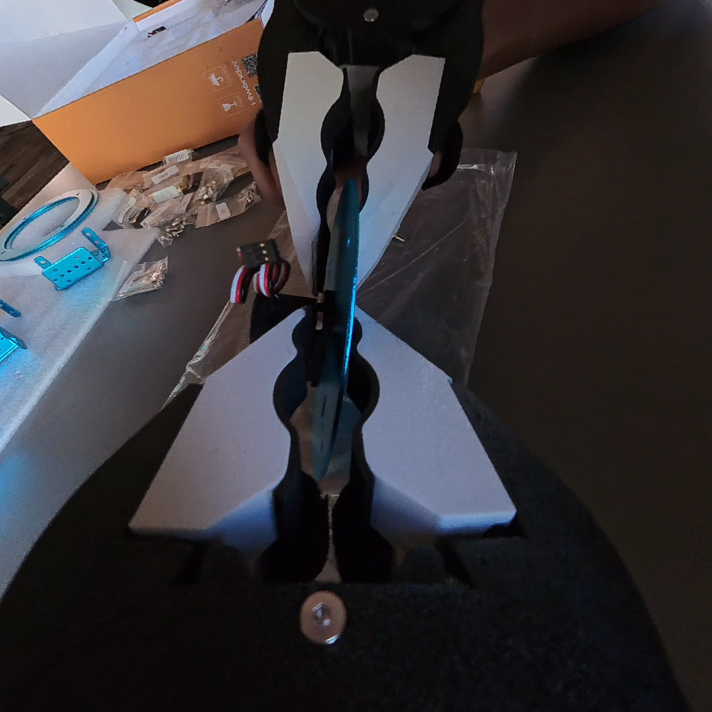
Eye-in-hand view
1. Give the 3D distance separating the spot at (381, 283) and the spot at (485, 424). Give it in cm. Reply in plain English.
Measured point to point, the spot at (381, 283) and the spot at (485, 424) are 17.0 cm apart.
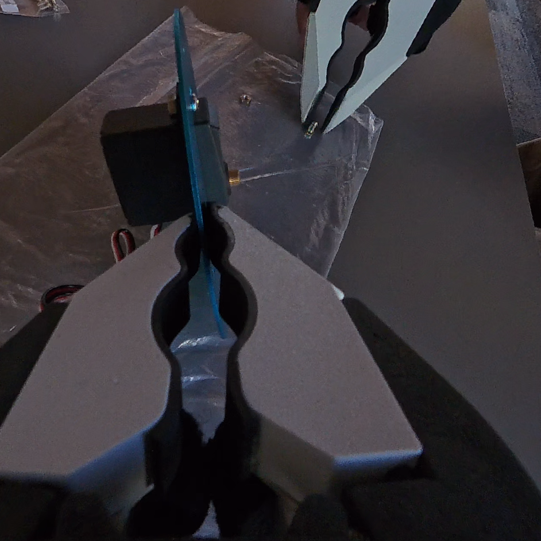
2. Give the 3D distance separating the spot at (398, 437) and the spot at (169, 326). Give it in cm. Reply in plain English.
Measured point to point, the spot at (398, 437) and the spot at (169, 326) are 4.9 cm apart.
